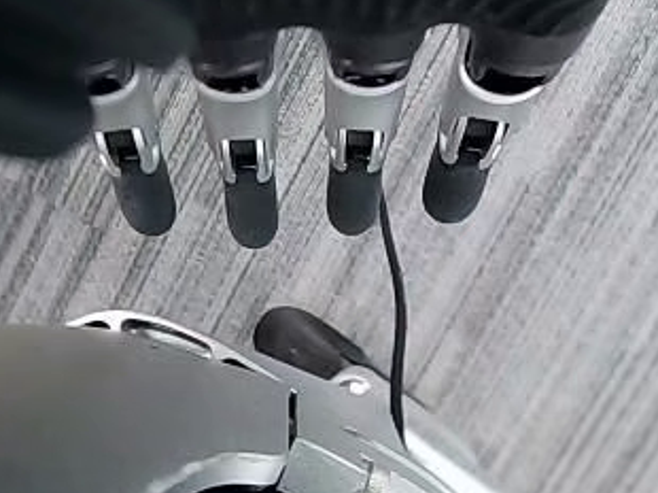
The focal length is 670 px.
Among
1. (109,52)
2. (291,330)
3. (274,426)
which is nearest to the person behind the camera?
(109,52)

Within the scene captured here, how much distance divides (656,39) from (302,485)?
62.5 centimetres

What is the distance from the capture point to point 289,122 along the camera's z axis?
65.1 centimetres

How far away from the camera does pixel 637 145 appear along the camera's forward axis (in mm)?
654

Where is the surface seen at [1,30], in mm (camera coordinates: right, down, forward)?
(-27, -18, 57)

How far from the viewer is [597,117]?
656 mm

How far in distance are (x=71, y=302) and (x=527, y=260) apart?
42.2 cm

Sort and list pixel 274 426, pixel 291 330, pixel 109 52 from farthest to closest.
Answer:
pixel 291 330, pixel 274 426, pixel 109 52

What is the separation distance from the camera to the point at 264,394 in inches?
6.57

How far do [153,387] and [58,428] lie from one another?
28mm

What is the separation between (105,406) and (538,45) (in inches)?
3.03

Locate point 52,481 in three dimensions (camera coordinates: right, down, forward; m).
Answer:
(-0.032, 0.027, 0.072)

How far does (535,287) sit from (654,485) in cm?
20.3

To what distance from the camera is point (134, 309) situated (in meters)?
0.62

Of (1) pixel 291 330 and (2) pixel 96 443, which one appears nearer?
(2) pixel 96 443

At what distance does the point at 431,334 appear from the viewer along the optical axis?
627 mm

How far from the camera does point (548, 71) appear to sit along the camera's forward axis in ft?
0.40

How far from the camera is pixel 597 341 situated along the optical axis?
24.86 inches

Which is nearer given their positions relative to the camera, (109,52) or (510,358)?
(109,52)

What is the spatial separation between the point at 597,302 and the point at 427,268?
0.486 ft

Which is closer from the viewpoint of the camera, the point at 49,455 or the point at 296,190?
the point at 49,455

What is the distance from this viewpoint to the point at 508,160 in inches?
25.55

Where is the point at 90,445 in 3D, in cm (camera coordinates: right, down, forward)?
(-3.1, 2.6, 8.3)
